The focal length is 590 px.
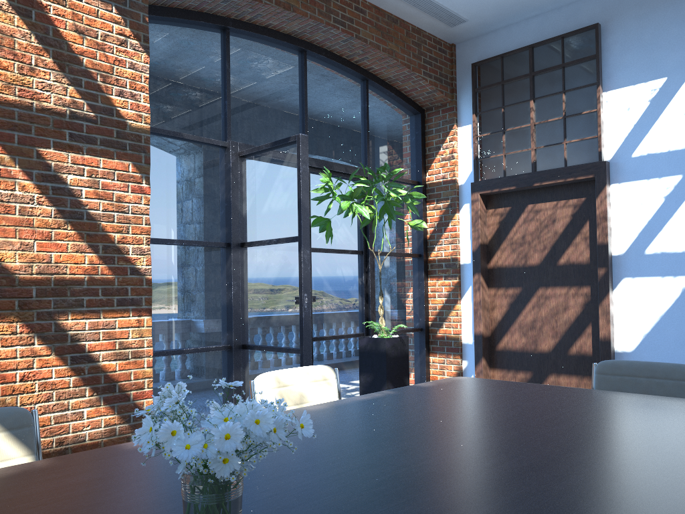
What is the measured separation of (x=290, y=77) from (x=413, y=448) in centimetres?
438

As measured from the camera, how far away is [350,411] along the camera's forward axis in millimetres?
2369

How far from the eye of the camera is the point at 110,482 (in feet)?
4.96

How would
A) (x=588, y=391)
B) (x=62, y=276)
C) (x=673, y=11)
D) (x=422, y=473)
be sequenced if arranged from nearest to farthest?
(x=422, y=473)
(x=588, y=391)
(x=62, y=276)
(x=673, y=11)

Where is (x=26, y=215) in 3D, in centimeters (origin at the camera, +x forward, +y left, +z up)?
(332, 177, 36)

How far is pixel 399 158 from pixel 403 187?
132 centimetres

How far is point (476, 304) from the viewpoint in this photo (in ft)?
20.5

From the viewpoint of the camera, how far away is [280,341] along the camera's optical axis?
4553 mm

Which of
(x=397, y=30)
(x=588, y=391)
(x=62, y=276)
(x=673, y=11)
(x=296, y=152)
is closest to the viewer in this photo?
(x=588, y=391)

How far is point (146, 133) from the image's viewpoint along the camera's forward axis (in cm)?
385

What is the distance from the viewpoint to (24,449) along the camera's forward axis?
198 cm

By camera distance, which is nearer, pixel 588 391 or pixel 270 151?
pixel 588 391

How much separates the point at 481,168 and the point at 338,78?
1762 mm

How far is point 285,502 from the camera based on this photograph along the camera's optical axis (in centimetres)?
134

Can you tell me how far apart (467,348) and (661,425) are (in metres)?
4.39

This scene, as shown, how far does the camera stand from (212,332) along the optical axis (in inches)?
186

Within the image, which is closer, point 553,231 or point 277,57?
point 277,57

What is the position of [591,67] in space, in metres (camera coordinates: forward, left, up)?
(5.46, -2.29, 1.96)

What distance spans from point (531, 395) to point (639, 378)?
65 cm

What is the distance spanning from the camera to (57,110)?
3459 millimetres

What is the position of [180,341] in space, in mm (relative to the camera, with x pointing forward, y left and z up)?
(4535, 1236, -466)

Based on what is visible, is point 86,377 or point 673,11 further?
point 673,11

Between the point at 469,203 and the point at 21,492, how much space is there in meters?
5.58
